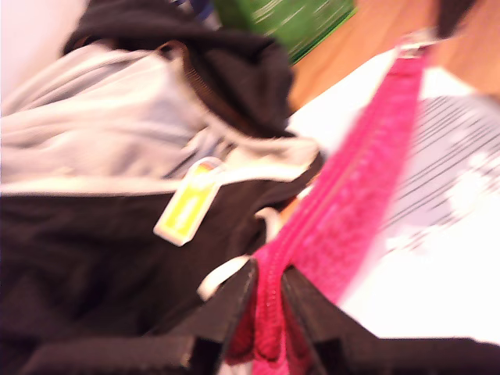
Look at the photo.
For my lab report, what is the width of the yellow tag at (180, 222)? About 4.0 cm
